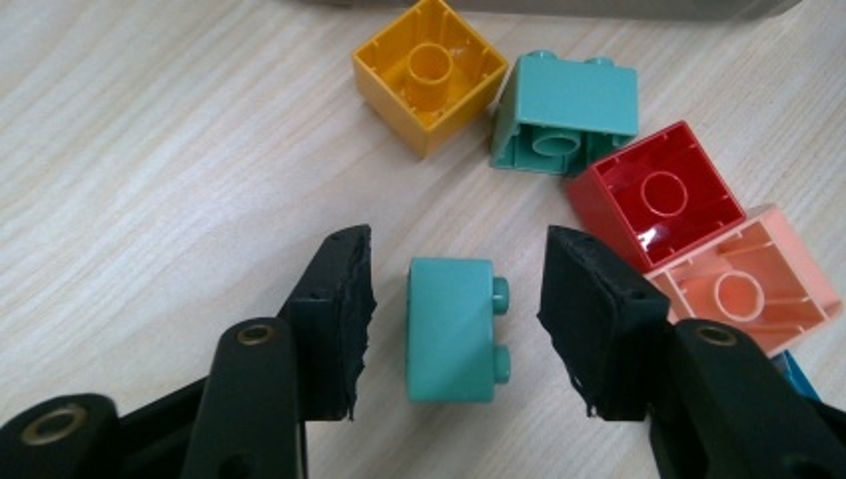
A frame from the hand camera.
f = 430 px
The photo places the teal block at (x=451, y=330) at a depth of 111mm.
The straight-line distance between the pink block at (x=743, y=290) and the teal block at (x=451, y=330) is 79mm.
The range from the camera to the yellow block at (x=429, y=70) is 128mm.
